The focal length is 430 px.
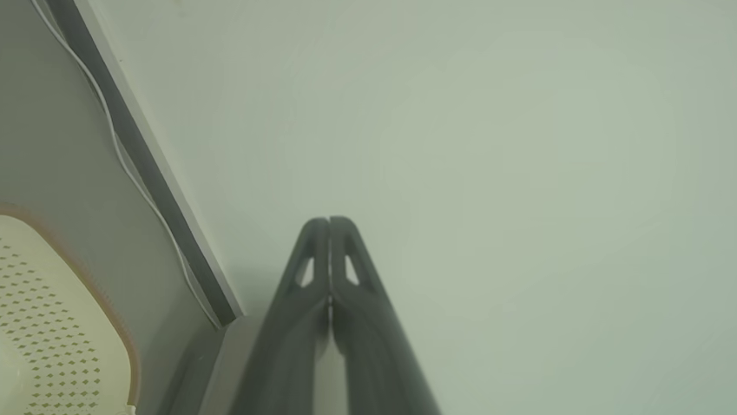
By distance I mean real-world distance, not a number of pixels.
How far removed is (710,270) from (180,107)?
1048 mm

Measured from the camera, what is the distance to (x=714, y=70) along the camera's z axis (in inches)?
26.15

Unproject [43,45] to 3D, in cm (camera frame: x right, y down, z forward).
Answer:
(-50.3, -25.2, 60.7)

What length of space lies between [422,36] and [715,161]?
542 mm

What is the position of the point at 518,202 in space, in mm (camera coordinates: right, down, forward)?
(276, -9, 803)

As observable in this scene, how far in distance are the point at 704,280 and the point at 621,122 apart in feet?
1.34

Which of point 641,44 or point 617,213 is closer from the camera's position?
point 641,44

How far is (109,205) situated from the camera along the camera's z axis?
70.2 centimetres

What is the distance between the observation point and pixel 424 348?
3.403 ft

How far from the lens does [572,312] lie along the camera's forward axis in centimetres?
94.3

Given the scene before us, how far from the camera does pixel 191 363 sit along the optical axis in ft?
2.63

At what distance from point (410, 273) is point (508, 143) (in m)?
0.34

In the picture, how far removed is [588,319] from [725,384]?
16.23 inches

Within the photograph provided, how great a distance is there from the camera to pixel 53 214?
57.9 centimetres

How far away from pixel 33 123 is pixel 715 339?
53.29 inches

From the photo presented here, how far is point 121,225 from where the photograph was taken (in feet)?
2.37

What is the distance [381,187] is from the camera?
31.62 inches

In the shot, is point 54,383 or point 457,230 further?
point 457,230

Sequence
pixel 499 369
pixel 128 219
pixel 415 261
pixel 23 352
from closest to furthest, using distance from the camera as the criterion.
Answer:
pixel 23 352, pixel 128 219, pixel 415 261, pixel 499 369

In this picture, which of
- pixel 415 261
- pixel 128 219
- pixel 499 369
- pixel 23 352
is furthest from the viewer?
pixel 499 369

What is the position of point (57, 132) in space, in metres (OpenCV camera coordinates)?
(-0.479, -0.116, 0.614)

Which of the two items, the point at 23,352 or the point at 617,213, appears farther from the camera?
the point at 617,213

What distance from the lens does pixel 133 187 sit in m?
0.77
